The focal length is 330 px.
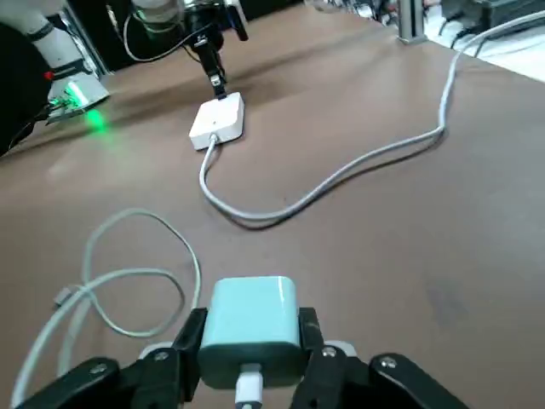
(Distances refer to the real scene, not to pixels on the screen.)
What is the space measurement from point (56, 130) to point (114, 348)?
102.6 centimetres

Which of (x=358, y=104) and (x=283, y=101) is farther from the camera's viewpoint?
(x=283, y=101)

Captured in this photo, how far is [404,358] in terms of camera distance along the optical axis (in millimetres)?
101

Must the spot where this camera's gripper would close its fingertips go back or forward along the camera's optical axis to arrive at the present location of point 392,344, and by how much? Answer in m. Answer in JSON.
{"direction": "forward", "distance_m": 0.064}

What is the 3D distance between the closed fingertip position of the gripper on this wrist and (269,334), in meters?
0.029

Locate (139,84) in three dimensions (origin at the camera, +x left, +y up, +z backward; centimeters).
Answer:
(51.8, 46.8, -126.5)

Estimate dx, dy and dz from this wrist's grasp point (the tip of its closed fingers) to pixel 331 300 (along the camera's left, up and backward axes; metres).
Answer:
(-0.054, -0.020, -0.104)

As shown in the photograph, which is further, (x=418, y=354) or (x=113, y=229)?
(x=113, y=229)

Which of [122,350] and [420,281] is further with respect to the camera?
[122,350]

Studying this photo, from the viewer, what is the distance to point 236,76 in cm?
91.8

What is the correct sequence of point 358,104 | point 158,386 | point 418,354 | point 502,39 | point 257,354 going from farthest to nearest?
point 502,39 > point 358,104 > point 418,354 > point 257,354 > point 158,386

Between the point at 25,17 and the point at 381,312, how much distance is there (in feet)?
4.152

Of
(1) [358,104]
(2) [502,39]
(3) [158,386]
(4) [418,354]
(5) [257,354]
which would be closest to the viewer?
(3) [158,386]

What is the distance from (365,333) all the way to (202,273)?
0.168 m

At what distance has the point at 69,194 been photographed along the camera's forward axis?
59.3 centimetres

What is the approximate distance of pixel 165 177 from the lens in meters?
0.527

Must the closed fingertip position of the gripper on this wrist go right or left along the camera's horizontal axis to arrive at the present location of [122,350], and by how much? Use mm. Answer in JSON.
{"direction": "left", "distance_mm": 122}

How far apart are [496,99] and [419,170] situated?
177mm

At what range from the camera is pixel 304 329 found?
126 mm

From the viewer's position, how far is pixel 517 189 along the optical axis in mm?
292

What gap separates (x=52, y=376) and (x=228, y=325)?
248 mm

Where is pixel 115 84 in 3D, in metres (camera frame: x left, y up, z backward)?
(0.693, 0.531, -1.434)

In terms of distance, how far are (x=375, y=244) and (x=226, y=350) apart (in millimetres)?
200

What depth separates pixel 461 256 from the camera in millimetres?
257

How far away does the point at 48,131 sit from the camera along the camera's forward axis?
108.7 cm

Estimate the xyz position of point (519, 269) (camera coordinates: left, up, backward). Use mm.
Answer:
(-175, -45, -233)

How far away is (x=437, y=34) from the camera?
2.286ft
